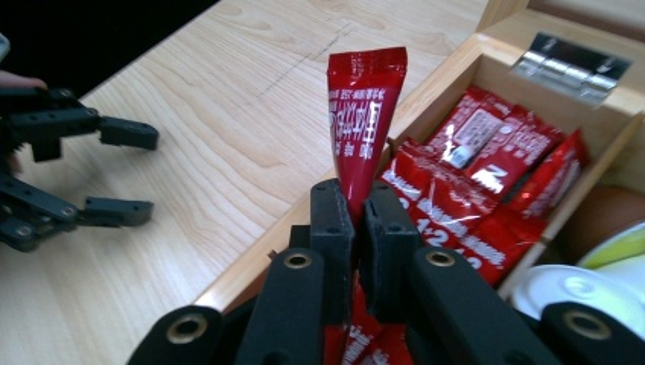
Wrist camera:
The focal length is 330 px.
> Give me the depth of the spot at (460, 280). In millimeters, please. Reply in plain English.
It's 65 millimetres away.
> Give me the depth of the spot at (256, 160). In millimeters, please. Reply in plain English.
It's 245 millimetres away.
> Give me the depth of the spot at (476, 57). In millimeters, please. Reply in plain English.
It's 159 millimetres away.
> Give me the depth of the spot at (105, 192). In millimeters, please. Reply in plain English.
It's 260 millimetres away.
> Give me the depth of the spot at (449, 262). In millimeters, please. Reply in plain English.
It's 71 millimetres away.
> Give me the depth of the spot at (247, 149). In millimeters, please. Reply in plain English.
It's 252 millimetres away.
